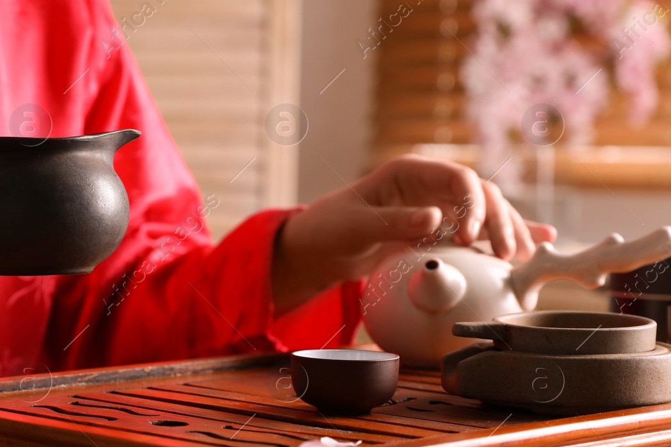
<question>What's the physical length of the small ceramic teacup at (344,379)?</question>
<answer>2 inches</answer>
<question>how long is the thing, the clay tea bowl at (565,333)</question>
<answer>4 inches</answer>
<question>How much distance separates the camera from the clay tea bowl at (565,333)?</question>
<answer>32 inches</answer>
